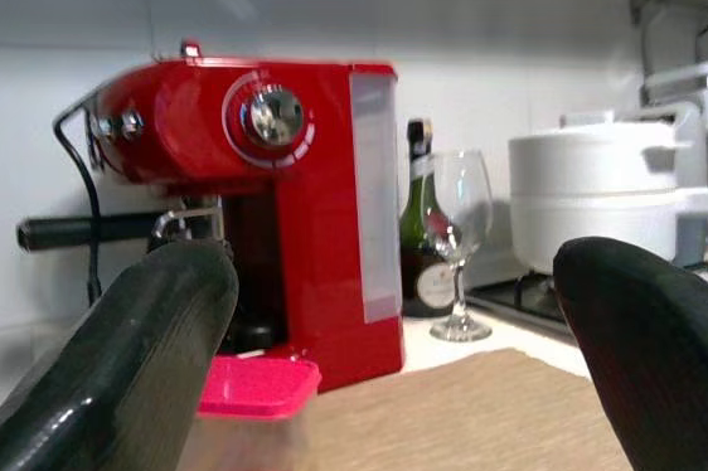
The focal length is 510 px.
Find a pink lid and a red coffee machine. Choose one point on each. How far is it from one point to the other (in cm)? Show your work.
Pink lid: at (256, 388), depth: about 28.4 cm
Red coffee machine: at (275, 151), depth: about 41.0 cm
Offset across the image: about 14.7 cm
Depth offset = 41.0 - 28.4 = 12.6 cm
Straight-line distance = sqrt(offset across the image^2 + depth offset^2) = sqrt(14.7^2 + 12.6^2) = 19.4 cm
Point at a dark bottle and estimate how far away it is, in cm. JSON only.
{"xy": [426, 275], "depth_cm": 60.8}
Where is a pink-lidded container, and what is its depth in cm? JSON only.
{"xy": [245, 457], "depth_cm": 28.1}
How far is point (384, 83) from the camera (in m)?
0.470
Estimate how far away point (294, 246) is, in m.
0.428
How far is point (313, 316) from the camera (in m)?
0.437
